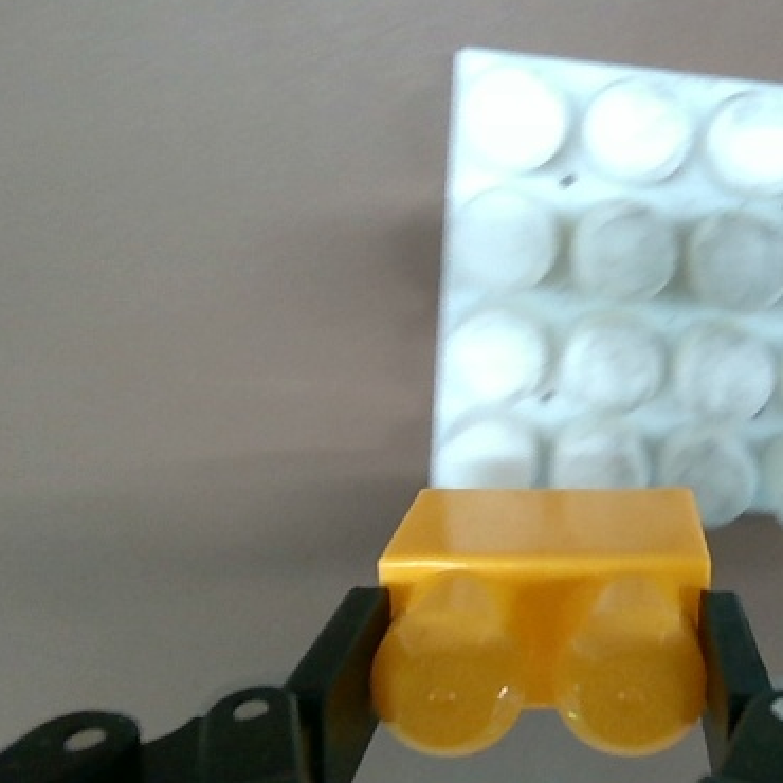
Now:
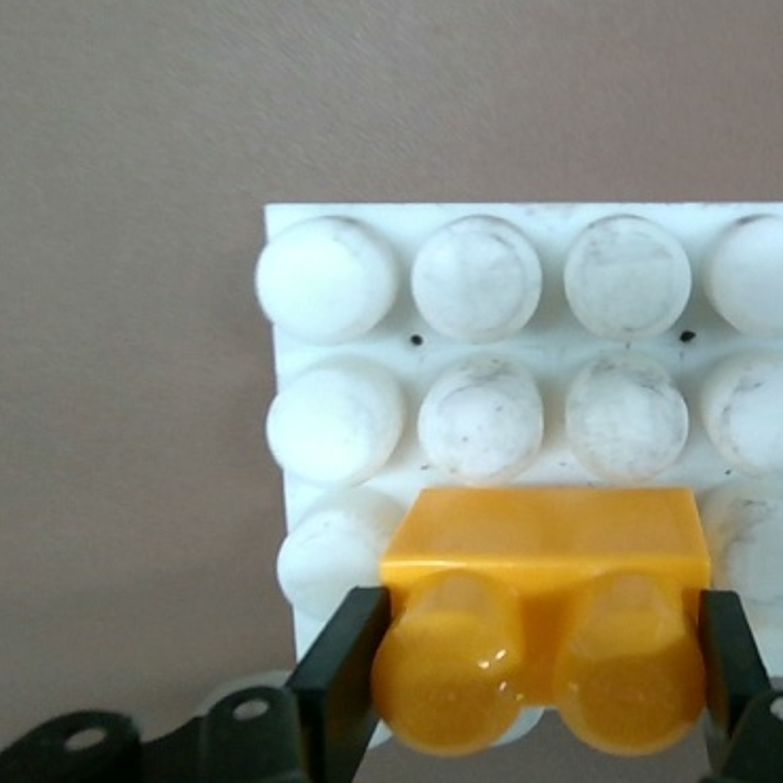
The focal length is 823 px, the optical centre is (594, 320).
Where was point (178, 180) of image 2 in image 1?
[386, 22]
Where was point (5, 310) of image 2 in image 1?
[228, 122]
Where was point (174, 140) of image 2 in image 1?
out of view
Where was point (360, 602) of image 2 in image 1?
on the gripper
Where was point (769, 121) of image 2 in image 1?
out of view
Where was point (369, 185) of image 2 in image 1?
[547, 42]
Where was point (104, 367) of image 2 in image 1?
[307, 180]
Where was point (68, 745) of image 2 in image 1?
on the gripper
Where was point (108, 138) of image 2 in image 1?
out of view
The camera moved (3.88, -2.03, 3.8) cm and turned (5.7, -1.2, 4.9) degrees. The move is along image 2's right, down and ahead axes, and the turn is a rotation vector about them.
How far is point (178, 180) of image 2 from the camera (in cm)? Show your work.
In image 1: (386, 22)
Lens distortion: small
With the camera's turn undone = (386, 22) rotated by (-5.7, 1.2, -4.9) degrees = (390, 130)
Disparity in x = 390 - 178 = 212 px
Pixels from centre = 390 - 594 = -204 px
Depth = (focal length * move right - pixels from centre * move ahead) / disparity = (823 * 3.88 - (-204) * 3.8) / 212 = (3193.24 - (-775.2)) / 212 = 3968.44 / 212 = 18.7 cm
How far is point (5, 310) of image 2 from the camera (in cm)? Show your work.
In image 1: (228, 122)
Lens distortion: too large to triangulate
Depth ~ 18.7 cm
